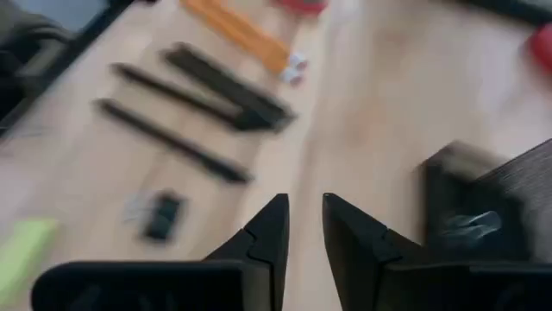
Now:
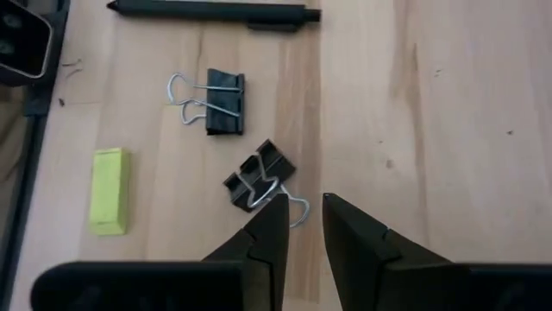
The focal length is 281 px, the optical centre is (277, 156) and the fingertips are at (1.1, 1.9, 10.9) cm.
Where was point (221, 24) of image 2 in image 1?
[183, 154]
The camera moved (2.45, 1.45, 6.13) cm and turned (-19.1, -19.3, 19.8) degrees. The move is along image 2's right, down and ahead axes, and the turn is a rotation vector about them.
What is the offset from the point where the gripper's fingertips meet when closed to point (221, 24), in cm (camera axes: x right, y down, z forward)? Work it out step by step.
Match in image 1: (183, 154)
Lens distortion: small
Without the rotation = (183, 154) rotated by (19.1, 19.3, -19.8) degrees = (267, 77)
Shift in y = 77 - 24 = 53 px
Pixels from centre = 77 - 156 = -79 px
Depth = (focal length × move down - pixels from centre × move ahead) / shift = (281 × 1.45 - (-79) × 6.13) / 53 = (407.45 - (-484.27)) / 53 = 891.72 / 53 = 16.8 cm
Right of the camera = (x - centre x) × depth / focal length = (221 - 277) × 16.8 / 281 = -3.3 cm
Down from the camera = (y - centre y) × depth / focal length = (24 - 156) × 16.8 / 281 = -7.9 cm
Offset = (right, down, depth) - fingertips = (-3.3, -7.9, 16.8) - (1.1, 1.9, 10.9) = (-4.4, -9.8, 5.9) cm
Would closing now pinch that exact spot? no
